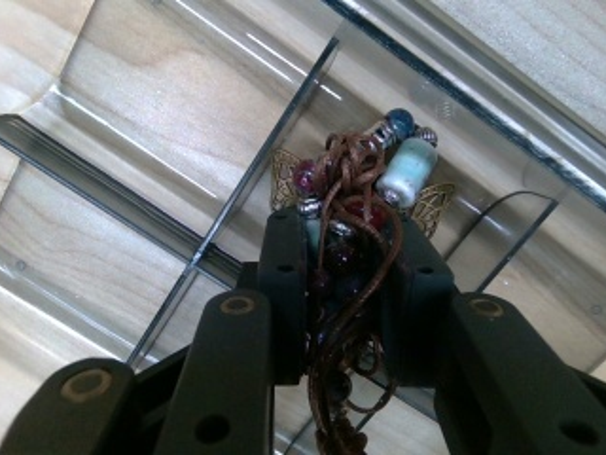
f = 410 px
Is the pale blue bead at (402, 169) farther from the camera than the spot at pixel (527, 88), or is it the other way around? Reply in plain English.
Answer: It would be the spot at pixel (527, 88).
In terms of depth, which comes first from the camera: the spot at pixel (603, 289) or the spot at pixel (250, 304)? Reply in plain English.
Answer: The spot at pixel (250, 304), I think.
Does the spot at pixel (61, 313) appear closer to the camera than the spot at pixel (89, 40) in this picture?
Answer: No
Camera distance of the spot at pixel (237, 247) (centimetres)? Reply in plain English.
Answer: 12.3 cm.
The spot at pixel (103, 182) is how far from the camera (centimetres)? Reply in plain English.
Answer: About 11.9 cm.
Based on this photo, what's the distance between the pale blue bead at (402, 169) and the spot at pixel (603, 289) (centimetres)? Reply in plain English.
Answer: About 7.9 cm, straight-line.
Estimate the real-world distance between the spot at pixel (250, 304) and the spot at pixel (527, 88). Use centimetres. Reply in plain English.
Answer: approx 9.1 cm
